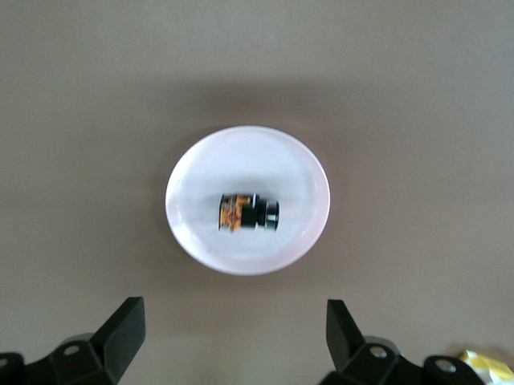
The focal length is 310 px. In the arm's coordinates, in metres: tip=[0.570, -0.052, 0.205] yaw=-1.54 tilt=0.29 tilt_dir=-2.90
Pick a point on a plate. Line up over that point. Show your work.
Plate: pixel (245, 160)
Where the gripper would land: (235, 177)
Offset right in the picture ≈ 0.012 m
Offset up in the picture ≈ 0.021 m
Picture right, in the arm's axes = (cos(yaw), sin(yaw)) = (cos(-1.54), sin(-1.54)) = (0.031, -1.000)
Picture up, in the arm's axes = (-sin(yaw), cos(yaw)) = (1.000, 0.031)
Move = offset right × picture right + offset up × picture up = 0.012 × (0.031, -1.000) + 0.021 × (1.000, 0.031) = (0.021, -0.011) m
Goal = tip + move = (0.570, -0.052) + (0.021, -0.011) = (0.591, -0.063) m
Distance to move = √(0.021² + (-0.011)²) = 0.024 m
Lined up to begin with (within 0.02 m)? 0.024 ≥ 0.02, so no
